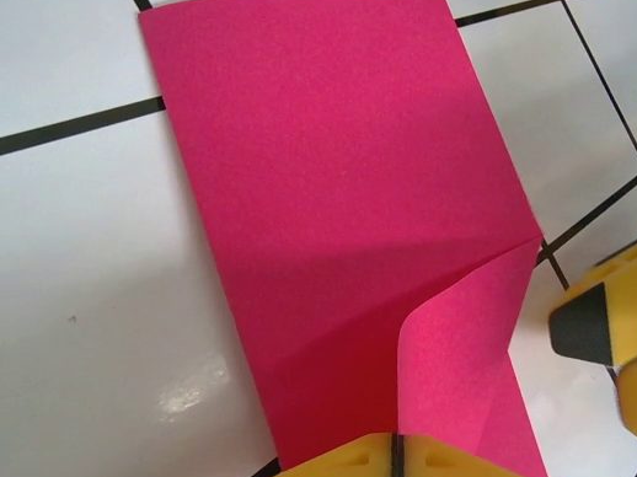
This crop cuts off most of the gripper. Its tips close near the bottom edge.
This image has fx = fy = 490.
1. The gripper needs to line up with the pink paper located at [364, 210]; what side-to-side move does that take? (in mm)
10 millimetres to the left
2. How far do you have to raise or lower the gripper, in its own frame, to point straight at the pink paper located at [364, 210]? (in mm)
24 millimetres up
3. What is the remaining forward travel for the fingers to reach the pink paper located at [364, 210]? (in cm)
8.0 centimetres
